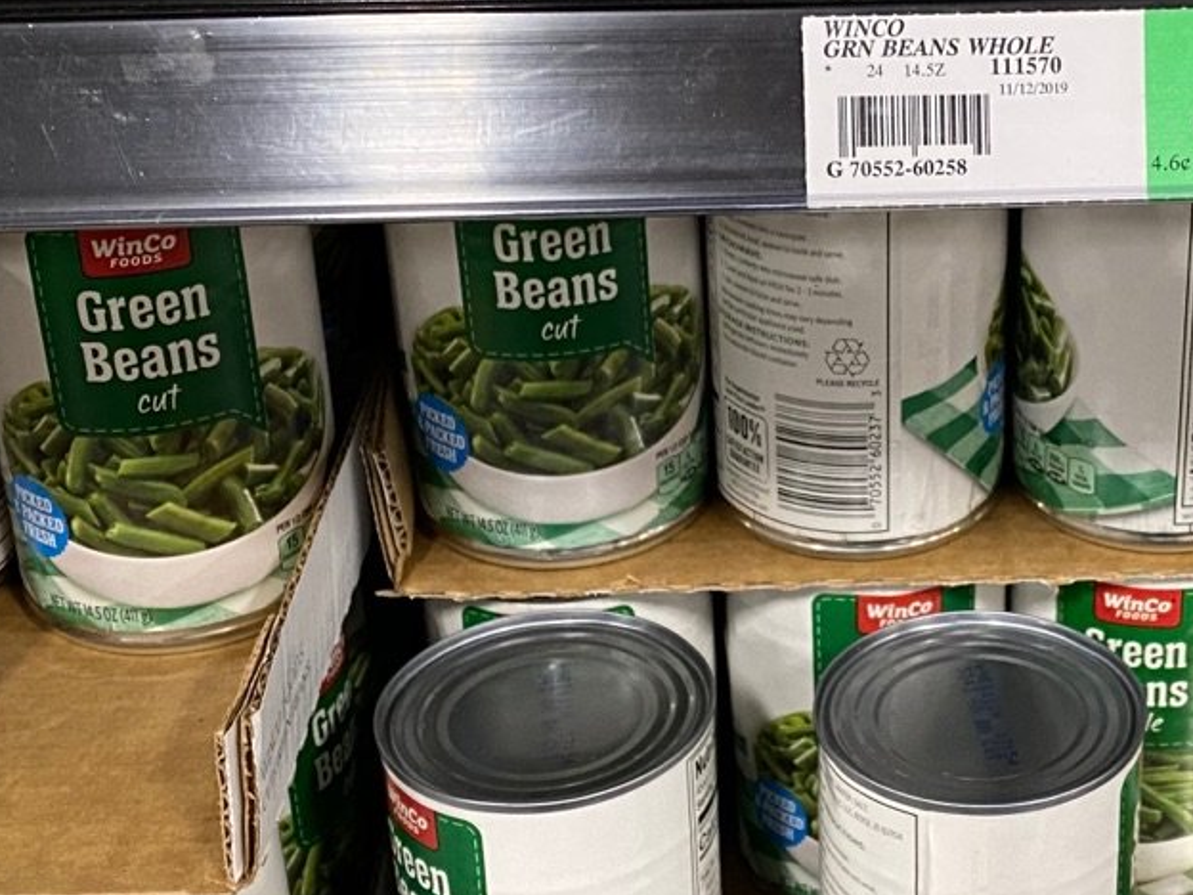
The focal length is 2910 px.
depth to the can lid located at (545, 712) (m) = 0.66
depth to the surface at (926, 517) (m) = 0.69
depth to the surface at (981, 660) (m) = 0.67
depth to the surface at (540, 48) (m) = 0.49
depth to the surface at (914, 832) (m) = 0.61
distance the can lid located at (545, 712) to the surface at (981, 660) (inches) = 4
